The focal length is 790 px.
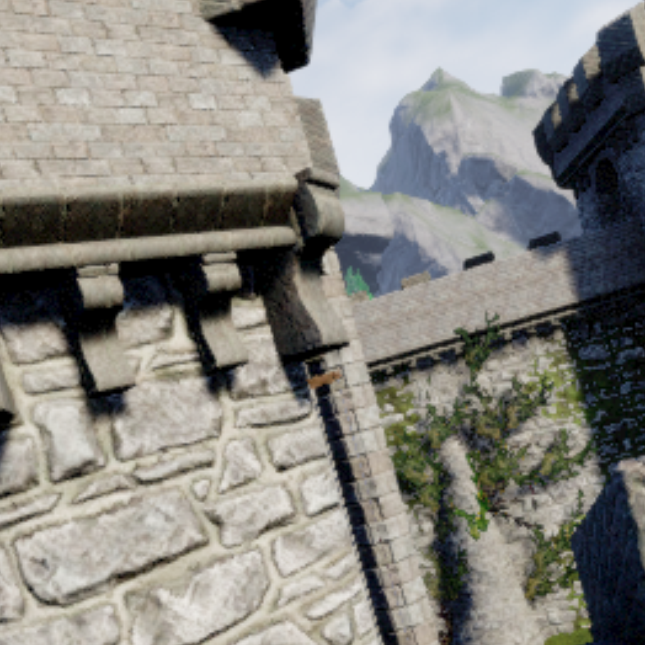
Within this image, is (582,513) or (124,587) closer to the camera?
(124,587)

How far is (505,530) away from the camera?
1353 inches

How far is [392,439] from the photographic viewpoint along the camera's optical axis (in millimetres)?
34993

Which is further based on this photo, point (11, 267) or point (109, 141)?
point (109, 141)

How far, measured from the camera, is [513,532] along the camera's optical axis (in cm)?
3435

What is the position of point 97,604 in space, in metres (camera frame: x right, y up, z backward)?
(-1.57, -1.96, -5.10)

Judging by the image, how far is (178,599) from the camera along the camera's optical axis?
18.1 feet

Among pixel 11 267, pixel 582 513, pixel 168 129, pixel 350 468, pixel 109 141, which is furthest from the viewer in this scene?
pixel 582 513

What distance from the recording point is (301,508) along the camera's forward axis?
21.5 feet

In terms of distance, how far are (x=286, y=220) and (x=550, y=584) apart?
31227mm

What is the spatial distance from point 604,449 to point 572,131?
45.9 ft

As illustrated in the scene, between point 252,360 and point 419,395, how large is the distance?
29062 mm

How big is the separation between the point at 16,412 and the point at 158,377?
3.86ft

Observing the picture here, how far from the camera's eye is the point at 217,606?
5.73m

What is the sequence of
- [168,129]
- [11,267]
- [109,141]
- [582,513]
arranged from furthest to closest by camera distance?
1. [582,513]
2. [168,129]
3. [109,141]
4. [11,267]

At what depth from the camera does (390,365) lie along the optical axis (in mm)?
34928

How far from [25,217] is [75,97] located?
0.97 meters

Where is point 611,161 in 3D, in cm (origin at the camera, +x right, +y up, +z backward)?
(1170, 610, -3687)

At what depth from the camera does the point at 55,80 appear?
219 inches

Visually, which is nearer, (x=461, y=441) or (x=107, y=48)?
(x=107, y=48)

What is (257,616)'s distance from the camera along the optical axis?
594cm

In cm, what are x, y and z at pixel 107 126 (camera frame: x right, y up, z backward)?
(-152, 130, -574)

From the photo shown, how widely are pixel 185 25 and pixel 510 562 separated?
31.6 m
